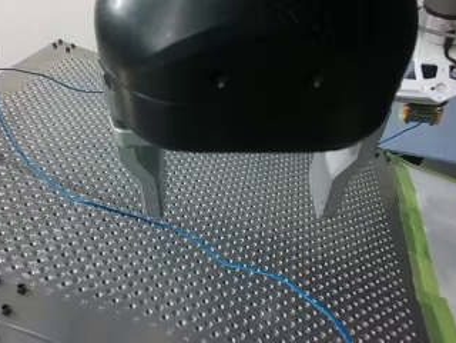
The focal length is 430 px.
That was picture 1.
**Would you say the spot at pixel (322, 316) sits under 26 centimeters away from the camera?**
no

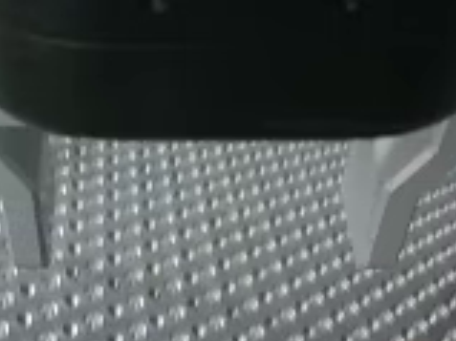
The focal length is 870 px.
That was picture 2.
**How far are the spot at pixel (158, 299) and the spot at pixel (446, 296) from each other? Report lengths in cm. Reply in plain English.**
19 centimeters

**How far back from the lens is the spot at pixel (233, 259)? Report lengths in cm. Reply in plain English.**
Maybe 47 centimeters.

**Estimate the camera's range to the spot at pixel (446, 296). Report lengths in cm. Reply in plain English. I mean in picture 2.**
Depth: 52 centimeters.

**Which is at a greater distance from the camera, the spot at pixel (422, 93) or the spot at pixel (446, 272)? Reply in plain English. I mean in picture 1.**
I'd go with the spot at pixel (446, 272).

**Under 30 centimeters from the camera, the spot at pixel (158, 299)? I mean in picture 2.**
no

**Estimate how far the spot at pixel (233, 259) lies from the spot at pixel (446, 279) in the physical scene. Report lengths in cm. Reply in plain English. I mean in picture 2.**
14 centimeters or so.

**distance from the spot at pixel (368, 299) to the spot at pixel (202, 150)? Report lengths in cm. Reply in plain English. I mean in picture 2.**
Approximately 15 centimeters.

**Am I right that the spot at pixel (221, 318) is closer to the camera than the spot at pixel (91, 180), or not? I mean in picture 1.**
yes

